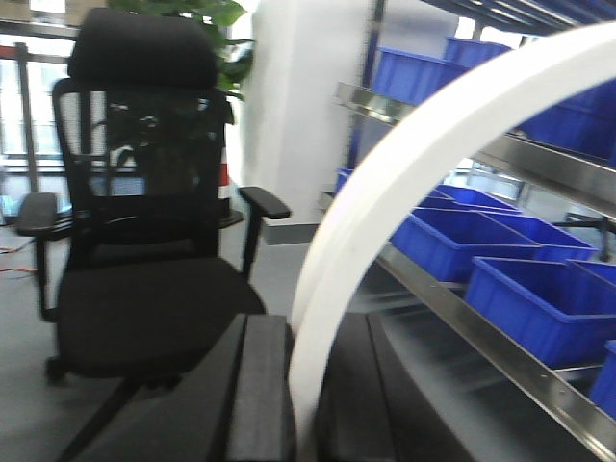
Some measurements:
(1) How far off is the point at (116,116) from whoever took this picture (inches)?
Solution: Estimated at 52.7 inches.
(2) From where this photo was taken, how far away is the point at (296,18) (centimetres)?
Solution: Approximately 206.7 centimetres.
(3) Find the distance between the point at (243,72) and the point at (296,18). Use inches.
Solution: Close to 21.5 inches.
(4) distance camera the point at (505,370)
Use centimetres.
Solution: About 136.6 centimetres.
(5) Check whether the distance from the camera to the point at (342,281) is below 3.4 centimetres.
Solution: no
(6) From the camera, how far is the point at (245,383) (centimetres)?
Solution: 8.3 centimetres from the camera.
